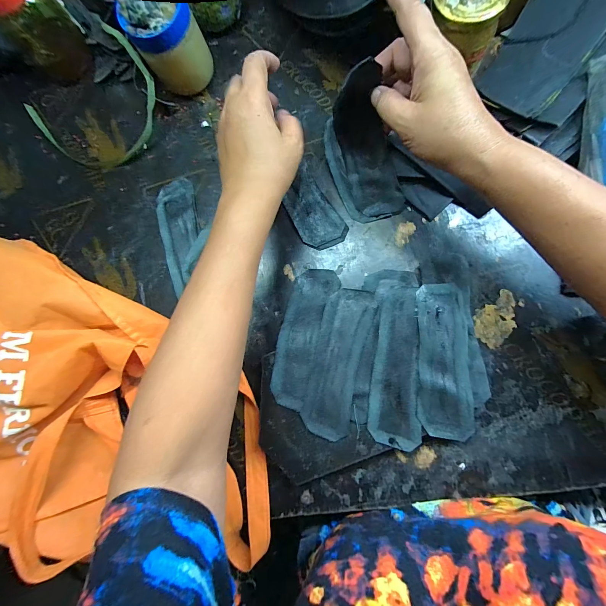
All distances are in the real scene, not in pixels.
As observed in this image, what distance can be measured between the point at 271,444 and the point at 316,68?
449 mm

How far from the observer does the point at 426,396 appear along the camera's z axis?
0.921 feet

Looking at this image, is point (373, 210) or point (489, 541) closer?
point (489, 541)

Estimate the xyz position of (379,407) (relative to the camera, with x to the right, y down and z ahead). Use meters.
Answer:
(0.075, 0.102, 0.287)

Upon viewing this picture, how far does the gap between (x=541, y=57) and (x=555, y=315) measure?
255mm

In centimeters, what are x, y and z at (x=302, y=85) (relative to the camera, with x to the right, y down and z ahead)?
(-0.1, -27.8, 37.8)

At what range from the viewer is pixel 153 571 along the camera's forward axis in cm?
14.8

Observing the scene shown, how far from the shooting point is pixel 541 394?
11.45 inches

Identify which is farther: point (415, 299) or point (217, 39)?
point (217, 39)

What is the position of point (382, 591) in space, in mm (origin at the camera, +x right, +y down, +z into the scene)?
(50, 181, 185)

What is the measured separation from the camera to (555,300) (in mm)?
300

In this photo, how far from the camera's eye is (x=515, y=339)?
300 millimetres

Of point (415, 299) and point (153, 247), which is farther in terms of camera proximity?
point (153, 247)

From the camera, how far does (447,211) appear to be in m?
0.328

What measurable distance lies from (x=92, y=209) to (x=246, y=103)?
29.4 centimetres

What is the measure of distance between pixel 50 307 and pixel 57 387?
0.078 meters

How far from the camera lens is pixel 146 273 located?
378mm

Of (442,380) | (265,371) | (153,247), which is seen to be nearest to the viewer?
(442,380)

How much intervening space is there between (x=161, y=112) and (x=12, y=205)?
254 millimetres

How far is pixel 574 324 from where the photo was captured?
0.294 m

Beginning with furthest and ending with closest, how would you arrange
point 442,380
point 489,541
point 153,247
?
1. point 153,247
2. point 442,380
3. point 489,541

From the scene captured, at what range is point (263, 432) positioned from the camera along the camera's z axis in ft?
0.997

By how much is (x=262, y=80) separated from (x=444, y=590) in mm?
397
